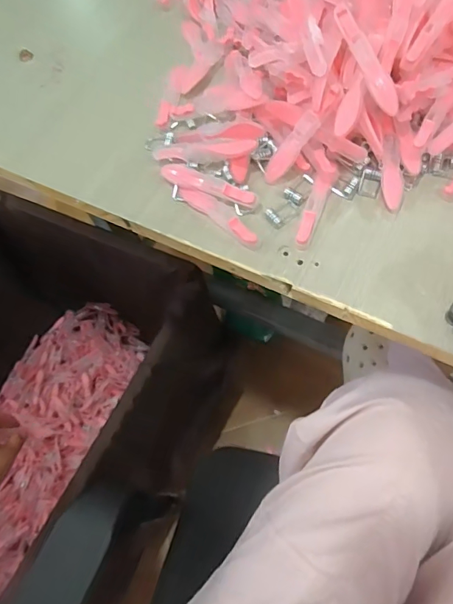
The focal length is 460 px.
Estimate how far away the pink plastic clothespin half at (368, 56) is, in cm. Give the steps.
Edge pixels: (340, 6), (395, 114)
Actual span ≈ 8.0 cm
Span in the image = √((395 - 340)² + (114 - 6)²) = 121 px
Distance = focal length · actual span / span in the image = 460 · 8.0 / 121 = 30.4 cm
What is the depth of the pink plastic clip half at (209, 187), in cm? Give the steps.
Edge pixels: (160, 169), (255, 203)
Actual span ≈ 7.2 cm
Span in the image = √((255 - 160)² + (203 - 169)²) = 101 px
Distance = focal length · actual span / span in the image = 460 · 7.2 / 101 = 32.8 cm
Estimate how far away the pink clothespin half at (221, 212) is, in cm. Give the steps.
Edge pixels: (176, 186), (257, 243)
Actual span ≈ 6.8 cm
Span in the image = √((257 - 176)² + (243 - 186)²) = 99 px
Distance = focal length · actual span / span in the image = 460 · 6.8 / 99 = 31.6 cm
